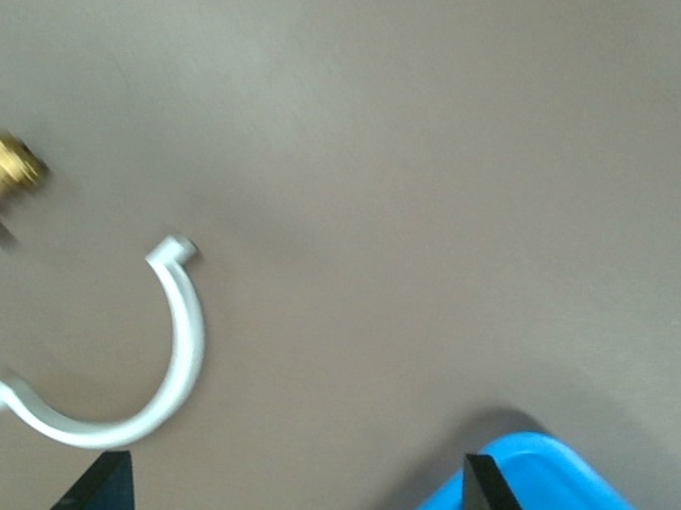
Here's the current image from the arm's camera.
Is it more than 700 mm from the camera to the surface at (112, 413)?
No
What's the z-distance of the surface at (346, 197) from the camera? In millimetres, please. A rough figure will do.
394 mm
Depth of the surface at (23, 263) from the viewer? In millimetres, please. A rough figure will do.
425 mm
From this vantage point, how far off is the surface at (337, 445)? In millimetres, please. A rough figure will do.
398 mm
How much distance separates the camera from the surface at (372, 168)? In millimetres, please. A rough figure will do.
392 mm
I want to know how far the surface at (664, 483) is from the camera. In millimetres, please. A rough figure will do.
371 mm
depth from camera for the surface at (386, 452)
In millimetres, please. A rough figure will do.
394 mm
